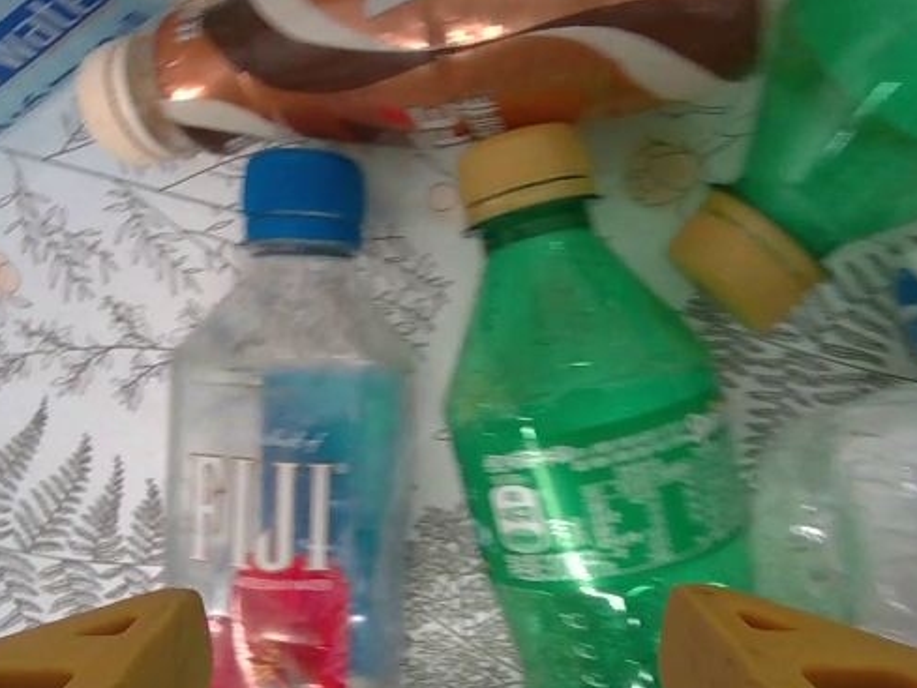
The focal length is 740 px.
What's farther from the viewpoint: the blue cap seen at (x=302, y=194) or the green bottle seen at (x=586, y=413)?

the blue cap

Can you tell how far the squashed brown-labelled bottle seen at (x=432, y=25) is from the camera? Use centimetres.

roughly 14.7 cm

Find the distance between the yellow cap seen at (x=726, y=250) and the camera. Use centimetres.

roughly 15.2 cm

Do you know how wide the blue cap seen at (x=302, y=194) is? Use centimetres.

roughly 2.8 cm

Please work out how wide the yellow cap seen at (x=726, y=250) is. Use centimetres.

roughly 1.8 cm

